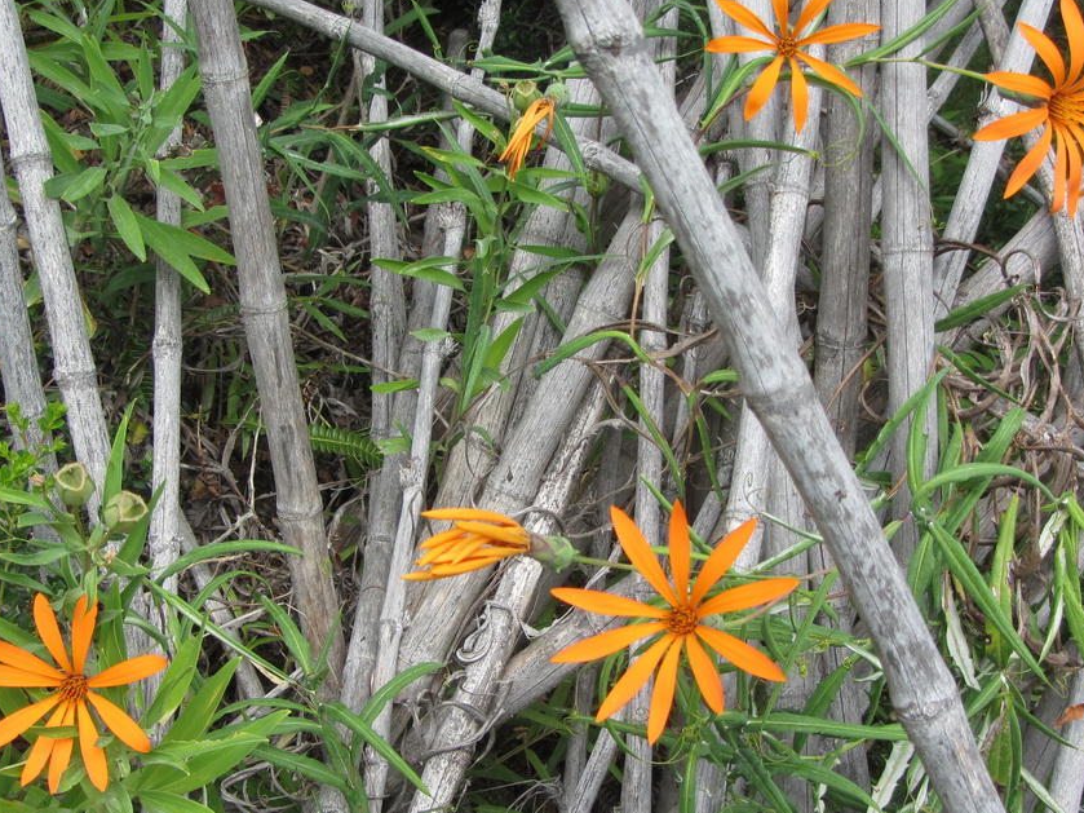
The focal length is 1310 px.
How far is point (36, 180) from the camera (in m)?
0.640
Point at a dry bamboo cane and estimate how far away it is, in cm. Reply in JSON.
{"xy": [501, 626], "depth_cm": 69.0}
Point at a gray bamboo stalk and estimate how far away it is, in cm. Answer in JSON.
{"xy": [527, 447], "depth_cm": 70.9}
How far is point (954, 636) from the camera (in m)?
0.605
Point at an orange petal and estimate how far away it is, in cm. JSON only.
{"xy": [607, 644], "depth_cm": 47.8}
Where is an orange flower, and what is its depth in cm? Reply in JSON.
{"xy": [673, 621], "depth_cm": 50.4}
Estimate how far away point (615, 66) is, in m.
0.410
